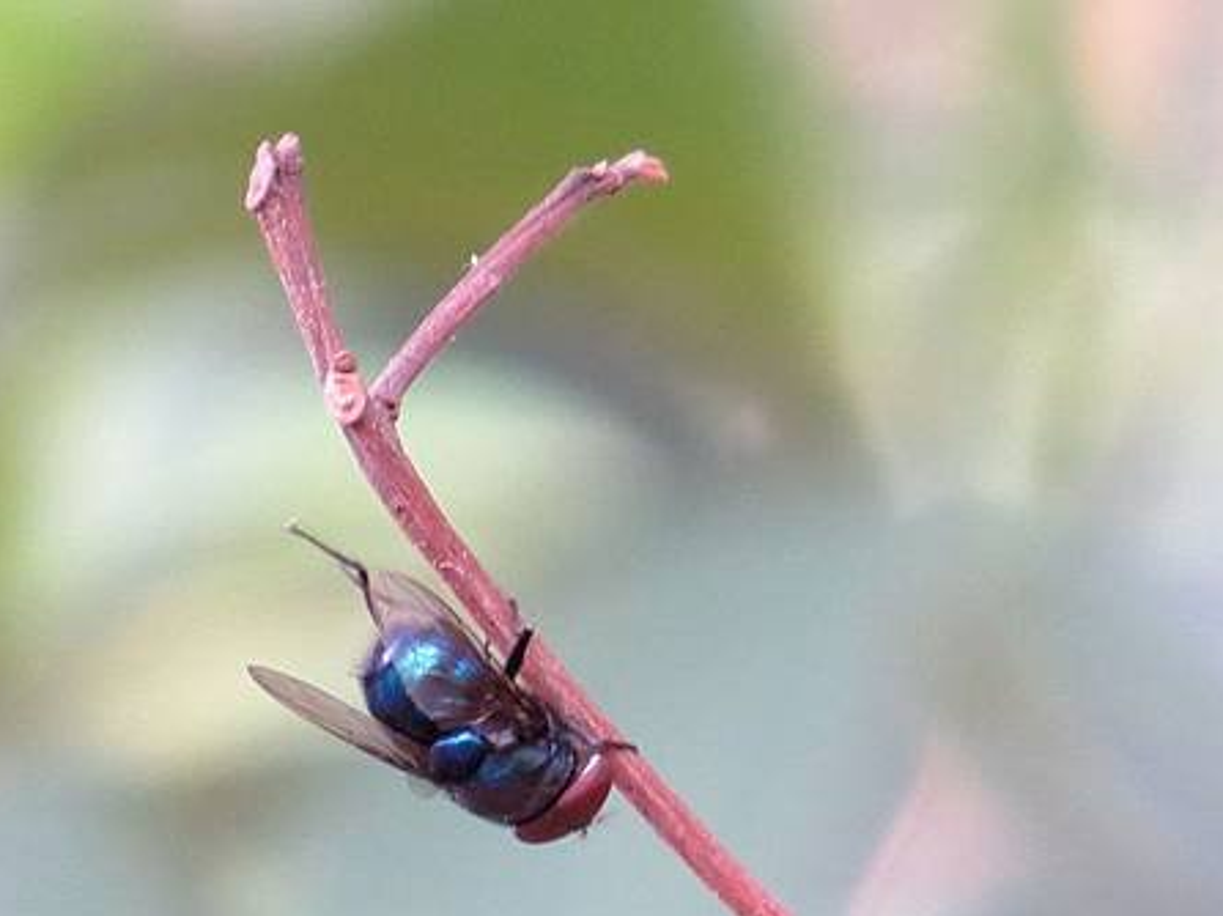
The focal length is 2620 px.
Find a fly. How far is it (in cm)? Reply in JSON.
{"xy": [453, 714], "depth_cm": 8.2}
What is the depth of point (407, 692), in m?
0.08
